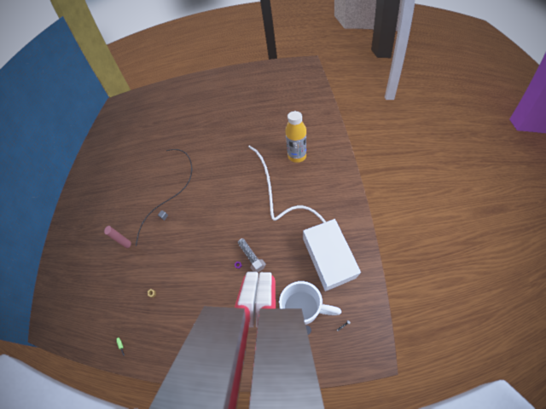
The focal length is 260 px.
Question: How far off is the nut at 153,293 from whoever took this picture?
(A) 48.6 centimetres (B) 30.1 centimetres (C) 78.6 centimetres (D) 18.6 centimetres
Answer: (A)

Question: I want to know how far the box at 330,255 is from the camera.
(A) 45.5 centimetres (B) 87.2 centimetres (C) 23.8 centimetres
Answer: (A)

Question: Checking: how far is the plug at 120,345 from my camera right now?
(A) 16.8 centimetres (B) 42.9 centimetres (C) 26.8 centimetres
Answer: (B)

